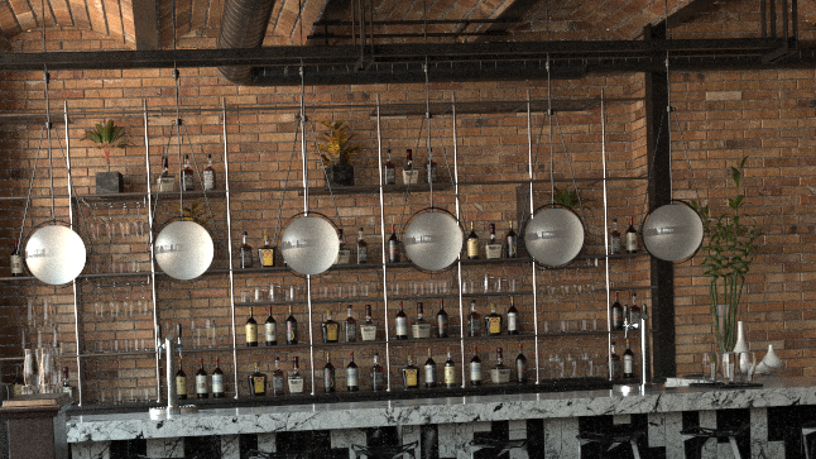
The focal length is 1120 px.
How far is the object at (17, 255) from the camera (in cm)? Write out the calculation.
Edge pixels: (15, 239), (20, 276)
True size ≈ 27.1 cm
Size in pixels = √((20 − 15)² + (276 − 239)²) = 37 px
Distance = focal length × true size ÷ size in pixels = 1120 × 27.1 ÷ 37 = 820.3 cm
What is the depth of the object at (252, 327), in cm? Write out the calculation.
Edge pixels: (251, 307), (254, 346)
True size ≈ 29.0 cm
Size in pixels = √((254 − 251)² + (346 − 307)²) = 39 px
Distance = focal length × true size ÷ size in pixels = 1120 × 29.0 ÷ 39 = 832.8 cm
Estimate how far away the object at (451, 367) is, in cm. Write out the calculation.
Edge pixels: (449, 351), (449, 388)
True size ≈ 28.4 cm
Size in pixels = 388 − 351 = 37 px
Distance = focal length × true size ÷ size in pixels = 1120 × 28.4 ÷ 37 = 859.7 cm
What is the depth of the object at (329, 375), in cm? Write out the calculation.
Edge pixels: (328, 352), (329, 393)
True size ≈ 30.7 cm
Size in pixels = √((329 − 328)² + (393 − 352)²) = 41 px
Distance = focal length × true size ÷ size in pixels = 1120 × 30.7 ÷ 41 = 838.6 cm
